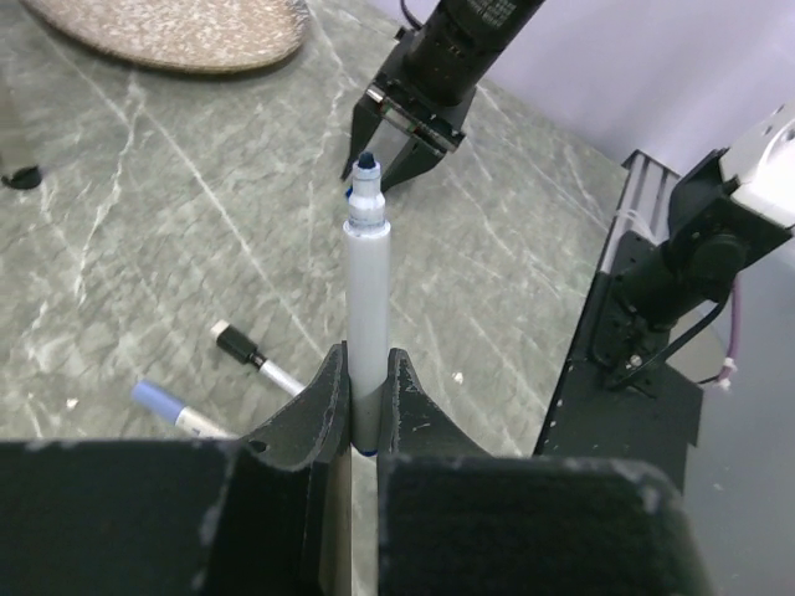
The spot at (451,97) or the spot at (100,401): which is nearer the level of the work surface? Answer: The spot at (100,401) is lower.
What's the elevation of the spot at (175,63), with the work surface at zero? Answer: Its height is 20mm.
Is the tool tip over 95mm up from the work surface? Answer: yep
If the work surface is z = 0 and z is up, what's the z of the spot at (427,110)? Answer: It's 97mm up.
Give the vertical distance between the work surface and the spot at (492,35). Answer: It's 163mm up.
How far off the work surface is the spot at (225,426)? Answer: It's 0mm up.
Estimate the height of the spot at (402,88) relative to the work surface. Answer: Its height is 104mm.
